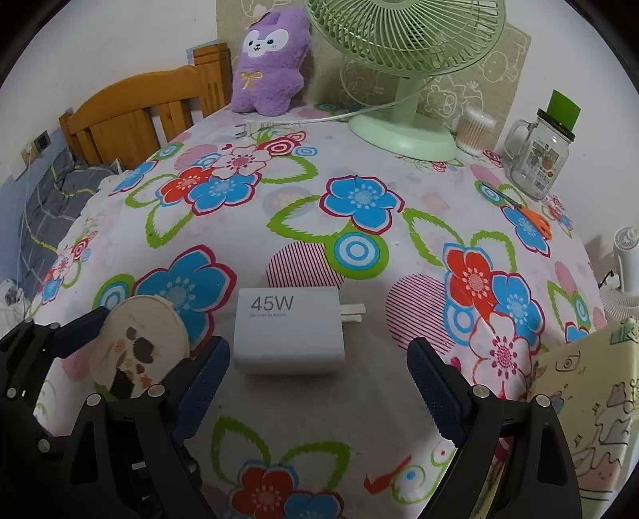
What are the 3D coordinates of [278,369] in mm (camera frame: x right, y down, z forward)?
(-20, 49, 117)

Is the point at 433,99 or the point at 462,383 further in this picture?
the point at 433,99

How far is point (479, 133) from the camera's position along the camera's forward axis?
28.3cm

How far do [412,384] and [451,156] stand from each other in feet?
1.037

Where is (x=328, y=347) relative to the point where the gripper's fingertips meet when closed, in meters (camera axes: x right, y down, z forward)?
(0.004, 0.000, -0.013)

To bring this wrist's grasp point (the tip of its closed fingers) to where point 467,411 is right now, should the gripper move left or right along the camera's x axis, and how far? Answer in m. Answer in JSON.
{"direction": "right", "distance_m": 0.048}

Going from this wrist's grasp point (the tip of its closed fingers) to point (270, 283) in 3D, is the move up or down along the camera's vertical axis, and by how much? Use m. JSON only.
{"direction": "up", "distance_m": 0.030}

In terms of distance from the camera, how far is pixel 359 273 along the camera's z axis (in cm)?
17.2

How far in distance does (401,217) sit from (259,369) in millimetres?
171

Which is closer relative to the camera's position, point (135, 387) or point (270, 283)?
point (135, 387)

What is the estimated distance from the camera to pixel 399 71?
0.188 m

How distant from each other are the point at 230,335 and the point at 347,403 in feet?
0.265

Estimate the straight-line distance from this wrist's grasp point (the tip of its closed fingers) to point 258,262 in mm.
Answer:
77

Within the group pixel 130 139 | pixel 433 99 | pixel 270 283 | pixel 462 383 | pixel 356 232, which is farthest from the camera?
pixel 130 139

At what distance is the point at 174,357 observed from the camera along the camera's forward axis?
119 millimetres

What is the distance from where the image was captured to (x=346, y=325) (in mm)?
150

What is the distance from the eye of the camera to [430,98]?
331mm

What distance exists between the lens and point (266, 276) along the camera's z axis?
168 millimetres

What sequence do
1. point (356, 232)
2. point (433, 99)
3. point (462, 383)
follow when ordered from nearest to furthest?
point (462, 383), point (356, 232), point (433, 99)

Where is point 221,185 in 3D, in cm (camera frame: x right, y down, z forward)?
(-9.8, -9.0, 22.7)

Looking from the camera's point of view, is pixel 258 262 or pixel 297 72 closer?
pixel 258 262

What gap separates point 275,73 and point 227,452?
1.491ft

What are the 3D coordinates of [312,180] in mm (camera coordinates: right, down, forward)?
(-5, -93, 234)

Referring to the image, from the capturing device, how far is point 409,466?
0.100 meters

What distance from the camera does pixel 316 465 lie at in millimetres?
102

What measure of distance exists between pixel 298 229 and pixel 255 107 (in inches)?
11.90

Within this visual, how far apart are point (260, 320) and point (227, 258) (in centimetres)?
7.5
